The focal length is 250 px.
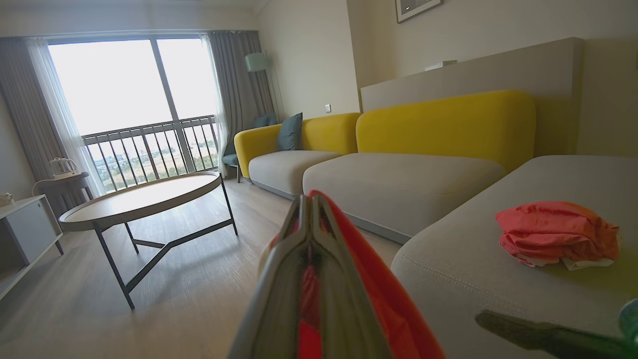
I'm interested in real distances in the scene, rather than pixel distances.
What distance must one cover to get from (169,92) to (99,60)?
0.759 metres

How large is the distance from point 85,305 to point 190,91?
2.801 meters

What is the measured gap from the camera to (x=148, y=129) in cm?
303.5

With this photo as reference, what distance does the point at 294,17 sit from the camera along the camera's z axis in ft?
9.125

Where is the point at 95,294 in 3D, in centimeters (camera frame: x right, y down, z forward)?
(-118.0, 65.7, 125.0)

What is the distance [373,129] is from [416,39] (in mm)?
908

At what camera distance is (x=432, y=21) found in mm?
1878

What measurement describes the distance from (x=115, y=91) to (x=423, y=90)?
330.1 centimetres

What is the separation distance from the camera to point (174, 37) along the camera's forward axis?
9.971 ft

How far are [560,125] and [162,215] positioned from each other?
2.958m

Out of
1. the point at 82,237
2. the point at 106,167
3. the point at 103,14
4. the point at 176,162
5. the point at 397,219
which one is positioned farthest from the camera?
the point at 176,162

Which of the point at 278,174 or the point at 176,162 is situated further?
the point at 176,162

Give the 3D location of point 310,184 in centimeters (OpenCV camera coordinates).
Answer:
(-4.3, 8.9, 172.0)

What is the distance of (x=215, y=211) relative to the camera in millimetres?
2170

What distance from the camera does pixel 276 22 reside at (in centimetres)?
309.4

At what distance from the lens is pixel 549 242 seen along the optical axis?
39.2 centimetres

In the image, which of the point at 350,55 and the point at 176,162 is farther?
the point at 176,162

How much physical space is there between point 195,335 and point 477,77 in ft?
6.177

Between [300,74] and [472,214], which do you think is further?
[300,74]

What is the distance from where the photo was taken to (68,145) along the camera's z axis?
244.9cm

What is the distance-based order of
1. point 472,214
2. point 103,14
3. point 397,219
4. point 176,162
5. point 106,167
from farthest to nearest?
point 176,162 > point 106,167 > point 103,14 > point 397,219 > point 472,214

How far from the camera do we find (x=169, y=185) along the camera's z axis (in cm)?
136.8

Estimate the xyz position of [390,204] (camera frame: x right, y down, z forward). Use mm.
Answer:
(336, 152, 1118)
